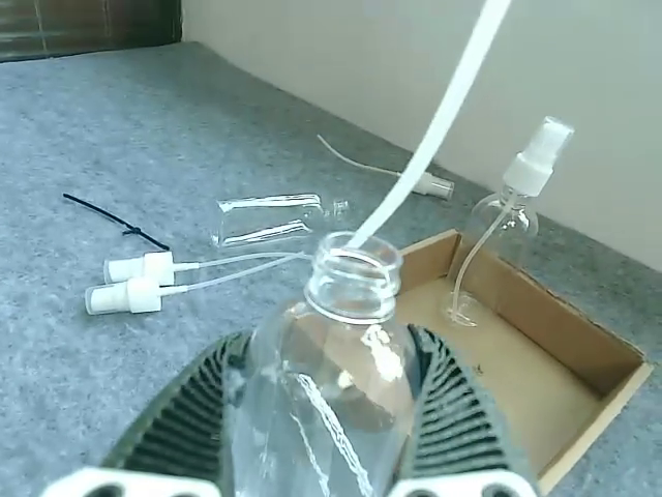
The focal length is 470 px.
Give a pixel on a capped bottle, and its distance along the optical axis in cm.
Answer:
(500, 224), 28.6 cm

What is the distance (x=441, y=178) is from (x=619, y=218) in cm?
16.5

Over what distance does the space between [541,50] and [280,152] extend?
263 millimetres

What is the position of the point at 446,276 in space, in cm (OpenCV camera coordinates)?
(8.2, 2.2, 37.0)

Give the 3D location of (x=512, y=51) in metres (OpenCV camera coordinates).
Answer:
(0.156, -0.183, 0.432)

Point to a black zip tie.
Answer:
[132, 229]

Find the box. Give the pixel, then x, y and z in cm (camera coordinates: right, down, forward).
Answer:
[538, 351], at (13.3, 7.0, 32.0)

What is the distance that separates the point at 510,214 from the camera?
0.280 metres

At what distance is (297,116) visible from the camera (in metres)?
0.562

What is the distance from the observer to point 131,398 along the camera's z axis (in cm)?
24.9

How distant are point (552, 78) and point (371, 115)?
20.4 centimetres

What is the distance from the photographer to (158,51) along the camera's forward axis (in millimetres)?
654

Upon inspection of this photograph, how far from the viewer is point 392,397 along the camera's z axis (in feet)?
0.316

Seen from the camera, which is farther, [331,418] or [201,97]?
[201,97]

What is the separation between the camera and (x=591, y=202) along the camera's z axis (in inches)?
17.35

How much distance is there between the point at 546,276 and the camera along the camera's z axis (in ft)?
1.286

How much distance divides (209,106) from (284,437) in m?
0.516

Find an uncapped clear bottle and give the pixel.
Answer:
[274,220]

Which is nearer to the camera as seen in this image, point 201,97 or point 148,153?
point 148,153

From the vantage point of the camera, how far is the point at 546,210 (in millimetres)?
469

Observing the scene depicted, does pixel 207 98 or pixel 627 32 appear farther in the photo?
pixel 207 98
